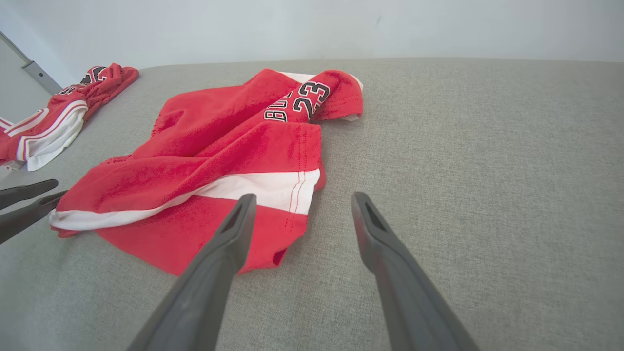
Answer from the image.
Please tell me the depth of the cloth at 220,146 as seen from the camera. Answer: Roughly 24.2 centimetres.
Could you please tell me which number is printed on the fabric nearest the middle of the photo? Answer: The number 23 is printed on it.
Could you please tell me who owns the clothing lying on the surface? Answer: I'm afraid I can't tell who owns it from the photo.
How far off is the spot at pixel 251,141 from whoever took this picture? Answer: Looks like 22.2 centimetres.
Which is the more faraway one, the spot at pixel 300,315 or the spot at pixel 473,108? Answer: It would be the spot at pixel 473,108.
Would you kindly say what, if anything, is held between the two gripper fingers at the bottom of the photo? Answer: Nothing is held between those two fingers.
